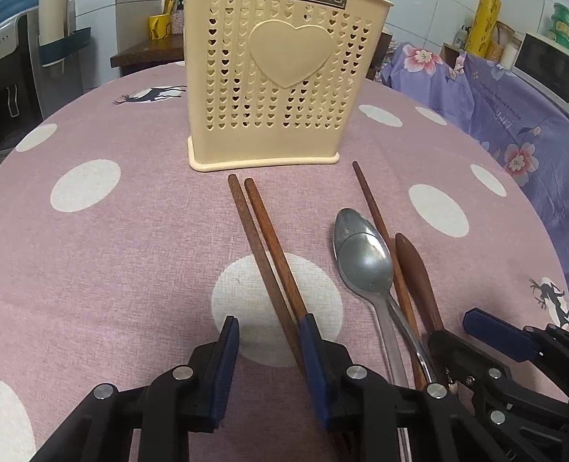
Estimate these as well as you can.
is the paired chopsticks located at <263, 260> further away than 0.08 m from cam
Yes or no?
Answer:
Yes
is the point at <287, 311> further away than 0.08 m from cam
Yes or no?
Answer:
Yes
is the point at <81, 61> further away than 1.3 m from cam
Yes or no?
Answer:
No
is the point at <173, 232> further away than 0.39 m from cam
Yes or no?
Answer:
No
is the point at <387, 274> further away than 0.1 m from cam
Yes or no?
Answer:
Yes
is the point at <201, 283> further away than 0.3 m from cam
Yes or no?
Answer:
No
